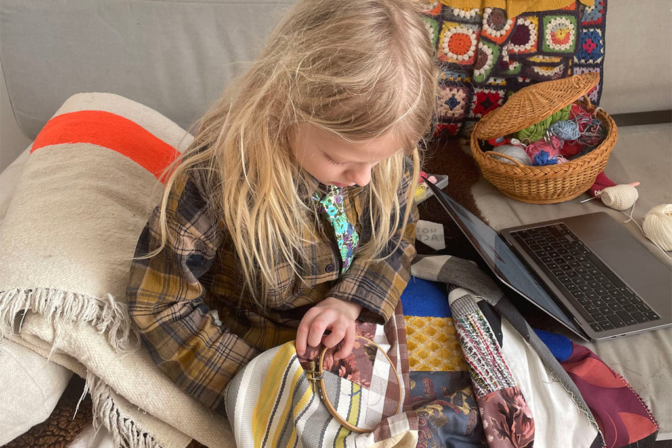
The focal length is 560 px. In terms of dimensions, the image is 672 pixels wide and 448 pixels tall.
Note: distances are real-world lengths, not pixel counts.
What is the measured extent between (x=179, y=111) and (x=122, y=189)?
0.41m

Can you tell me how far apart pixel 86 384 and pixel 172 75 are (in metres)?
0.76

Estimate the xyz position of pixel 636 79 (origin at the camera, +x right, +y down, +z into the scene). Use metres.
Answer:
(0.80, -0.39, 1.50)

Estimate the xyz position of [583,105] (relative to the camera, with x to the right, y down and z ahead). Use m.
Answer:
(0.61, -0.29, 1.38)

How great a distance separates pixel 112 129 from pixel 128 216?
0.70 feet

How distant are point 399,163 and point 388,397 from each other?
0.36 m

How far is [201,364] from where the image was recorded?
822 millimetres

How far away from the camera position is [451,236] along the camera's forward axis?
1.23m

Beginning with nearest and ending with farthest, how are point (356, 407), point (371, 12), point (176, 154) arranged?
point (371, 12) → point (356, 407) → point (176, 154)

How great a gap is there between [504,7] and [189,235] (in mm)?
991

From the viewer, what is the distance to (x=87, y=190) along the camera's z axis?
0.96m

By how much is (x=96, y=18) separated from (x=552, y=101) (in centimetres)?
103

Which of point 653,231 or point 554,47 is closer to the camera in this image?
point 653,231

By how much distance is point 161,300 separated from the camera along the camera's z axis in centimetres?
80

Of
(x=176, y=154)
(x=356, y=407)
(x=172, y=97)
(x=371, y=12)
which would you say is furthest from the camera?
(x=172, y=97)

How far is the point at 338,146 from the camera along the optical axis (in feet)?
2.31

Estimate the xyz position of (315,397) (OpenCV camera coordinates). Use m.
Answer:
(-0.03, 0.24, 0.78)

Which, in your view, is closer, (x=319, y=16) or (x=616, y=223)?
(x=319, y=16)

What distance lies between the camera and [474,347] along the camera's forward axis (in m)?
0.90

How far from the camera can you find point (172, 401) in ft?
2.70

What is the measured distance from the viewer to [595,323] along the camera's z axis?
983mm

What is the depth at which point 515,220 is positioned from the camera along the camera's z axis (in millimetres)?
1259

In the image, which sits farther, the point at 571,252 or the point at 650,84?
the point at 650,84
